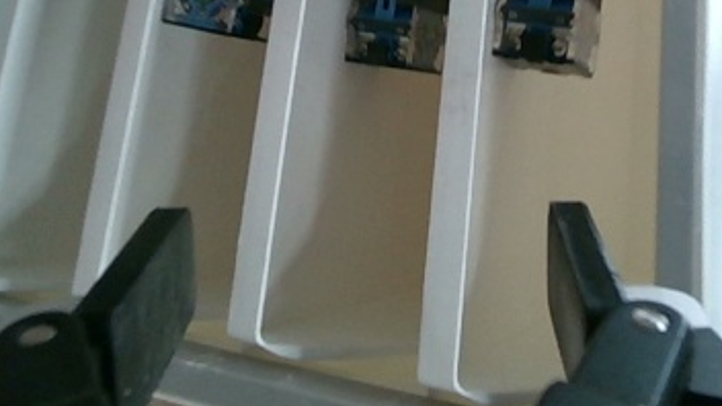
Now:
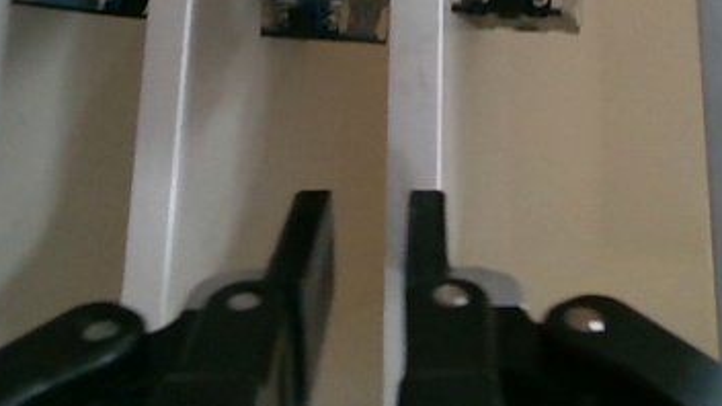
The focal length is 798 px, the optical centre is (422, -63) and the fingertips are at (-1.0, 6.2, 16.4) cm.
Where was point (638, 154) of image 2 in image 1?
[635, 177]
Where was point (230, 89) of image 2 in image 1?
[323, 99]
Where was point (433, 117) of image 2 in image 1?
[469, 134]
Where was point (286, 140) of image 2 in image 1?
[362, 142]
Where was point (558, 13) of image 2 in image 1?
[572, 62]
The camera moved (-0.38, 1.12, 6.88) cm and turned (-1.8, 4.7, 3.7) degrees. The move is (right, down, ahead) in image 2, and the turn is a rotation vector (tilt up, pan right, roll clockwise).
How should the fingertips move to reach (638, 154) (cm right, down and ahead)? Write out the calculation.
Match in image 1: (635, 177)
Lens distortion: small
With the camera's turn undone = (635, 177) rotated by (1.8, -4.7, -3.7) degrees = (578, 134)
Disparity in x = 578 - 638 = -60 px
Pixels from centre = 578 - 422 = 156 px
Depth = (focal length · move right - pixels from centre · move ahead) / disparity = (798 · (-0.38) - 156 · 6.88) / (-60) = (-303.24 - 1073.28) / (-60) = -1376.52 / (-60) = 22.9 cm
Right of the camera = (x - centre x) · depth / focal length = (638 - 422) · 22.9 / 798 = 6.2 cm
Down from the camera = (y - centre y) · depth / focal length = (154 - (-63)) · 22.9 / 798 = 6.2 cm
Offset = (right, down, depth) - fingertips = (6.2, 6.2, 22.9) - (-1.0, 6.2, 16.4) = (7.2, 0.0, 6.5) cm
Between the fingers? no
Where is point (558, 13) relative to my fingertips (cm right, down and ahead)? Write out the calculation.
Match in image 1: (572, 62)
Lens distortion: small
With the camera's turn undone = (572, 62) rotated by (1.8, -4.7, -3.7) degrees = (511, 27)
Disparity in x = 511 - 558 = -47 px
Pixels from centre = 511 - 422 = 89 px
Depth = (focal length · move right - pixels from centre · move ahead) / disparity = (798 · (-0.38) - 89 · 6.88) / (-47) = (-303.24 - 612.32) / (-47) = -915.56 / (-47) = 19.5 cm
Right of the camera = (x - centre x) · depth / focal length = (558 - 422) · 19.5 / 798 = 3.3 cm
Down from the camera = (y - centre y) · depth / focal length = (13 - (-63)) · 19.5 / 798 = 1.9 cm
Offset = (right, down, depth) - fingertips = (3.3, 1.9, 19.5) - (-1.0, 6.2, 16.4) = (4.3, -4.3, 3.1) cm
Between the fingers? no
